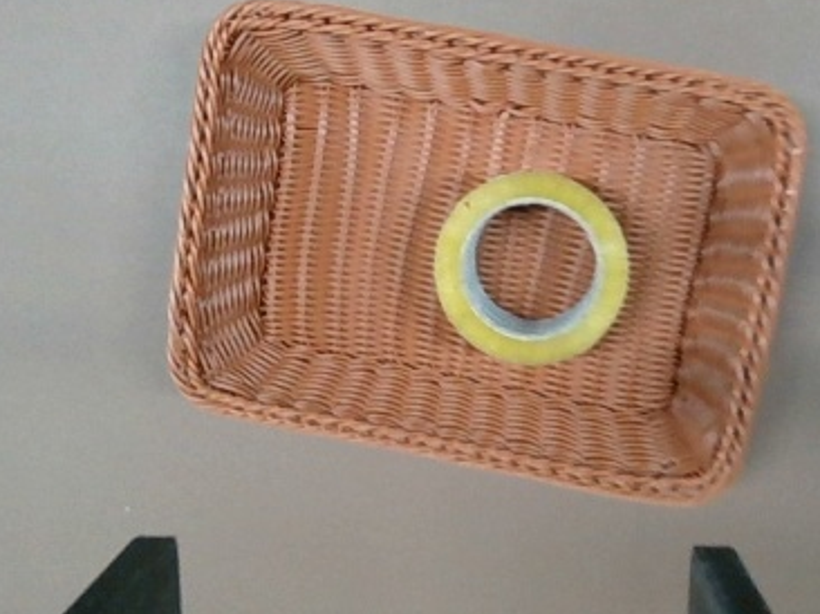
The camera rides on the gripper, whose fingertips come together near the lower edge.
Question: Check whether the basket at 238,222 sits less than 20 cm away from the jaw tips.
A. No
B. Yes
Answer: A. No

